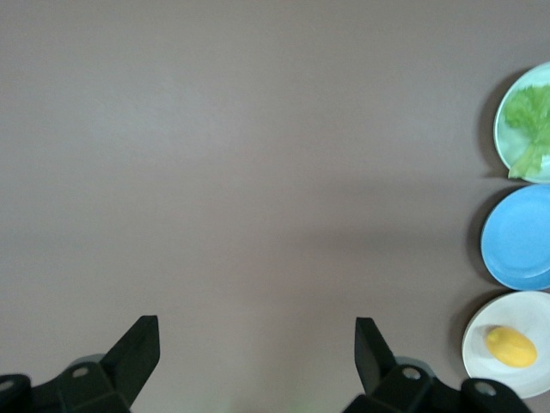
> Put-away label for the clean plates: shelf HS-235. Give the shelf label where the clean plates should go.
HS-235
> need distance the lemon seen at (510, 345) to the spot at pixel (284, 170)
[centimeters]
52.4 cm.
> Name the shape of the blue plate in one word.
Round
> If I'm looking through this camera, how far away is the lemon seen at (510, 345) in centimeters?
60.6 cm.
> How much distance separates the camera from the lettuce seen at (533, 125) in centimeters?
56.4 cm.
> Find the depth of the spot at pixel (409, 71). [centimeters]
56.6 cm.
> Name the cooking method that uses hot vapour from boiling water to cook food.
Steaming
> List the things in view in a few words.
Three plates, lettuce, a yellow lemon-like object, black gripper fingers
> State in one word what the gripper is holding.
Nothing
